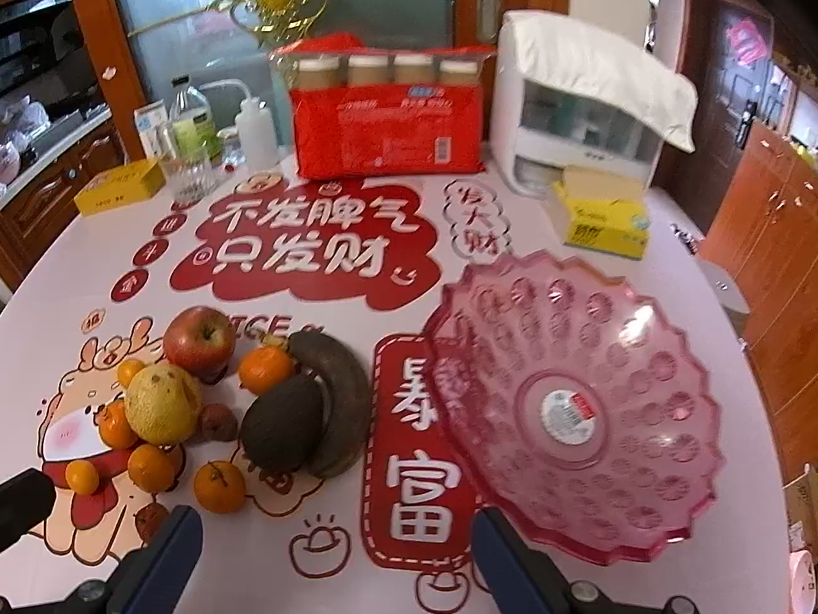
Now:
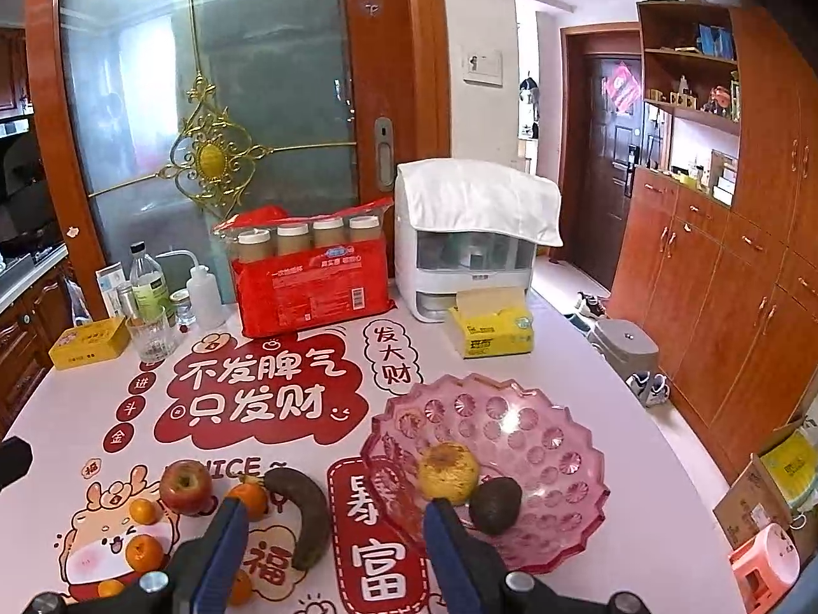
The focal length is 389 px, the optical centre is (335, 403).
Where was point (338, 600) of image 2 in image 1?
[356, 530]
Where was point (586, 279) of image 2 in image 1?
[681, 214]
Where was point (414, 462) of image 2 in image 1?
[490, 356]
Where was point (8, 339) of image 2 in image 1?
[50, 195]
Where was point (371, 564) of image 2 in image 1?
[410, 487]
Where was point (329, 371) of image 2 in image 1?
[397, 225]
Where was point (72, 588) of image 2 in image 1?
[45, 465]
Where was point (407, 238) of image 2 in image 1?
[510, 93]
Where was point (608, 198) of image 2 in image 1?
[717, 142]
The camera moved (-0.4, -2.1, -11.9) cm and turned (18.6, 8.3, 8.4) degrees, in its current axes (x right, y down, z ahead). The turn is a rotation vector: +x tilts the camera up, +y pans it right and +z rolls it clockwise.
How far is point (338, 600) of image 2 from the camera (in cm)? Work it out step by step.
Match in image 1: (356, 530)
Lens distortion: too large to triangulate
Depth by eye ≈ 34.5 cm
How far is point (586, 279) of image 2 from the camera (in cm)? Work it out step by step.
Match in image 1: (681, 214)
Lens distortion: too large to triangulate
Depth by eye ≈ 251.1 cm
